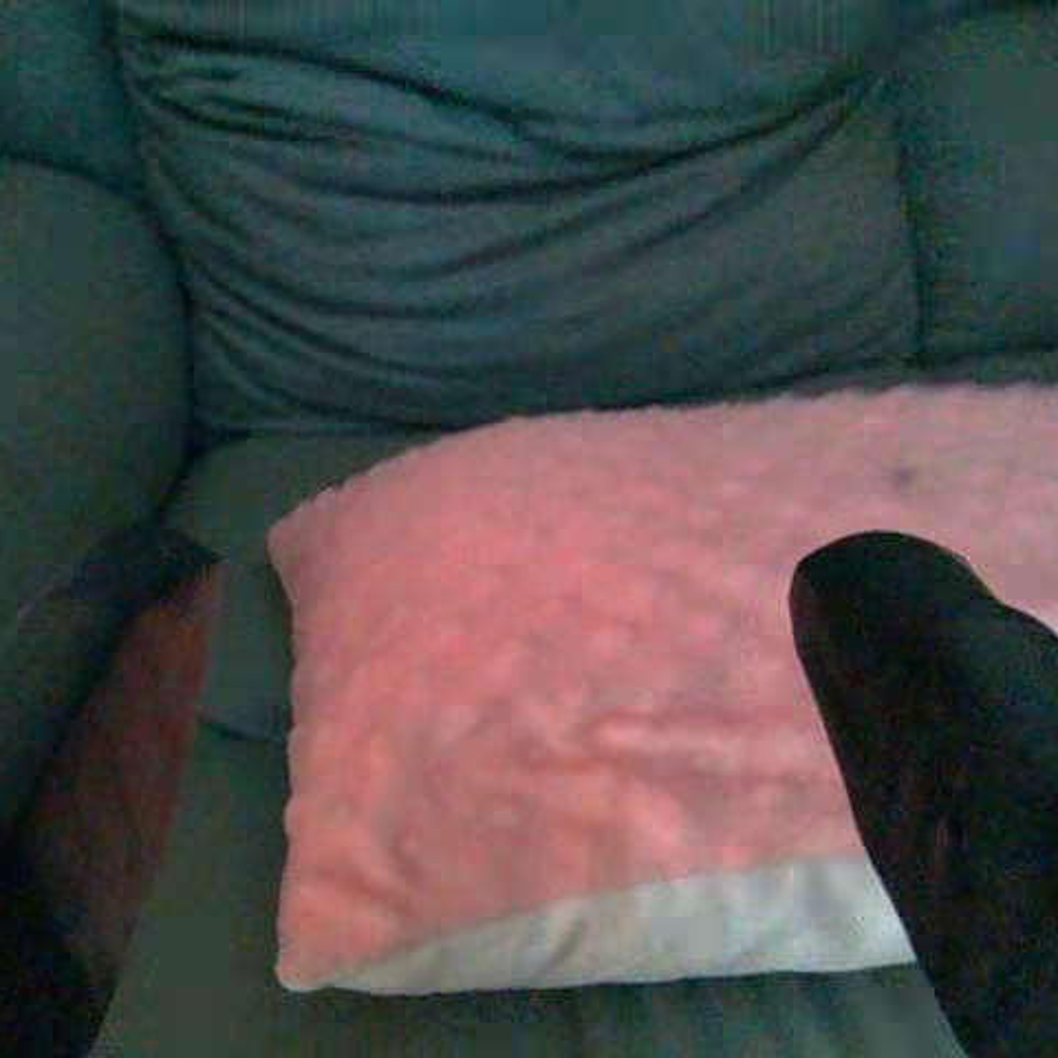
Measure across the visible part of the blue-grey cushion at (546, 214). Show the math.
Actual span ≈ 47.8 cm
Edges: (164, 214), (902, 214)
Apparent span = 902 − 164 = 738 px
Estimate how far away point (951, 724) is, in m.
0.071
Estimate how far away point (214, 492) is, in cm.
49.0
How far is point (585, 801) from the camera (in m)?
0.215
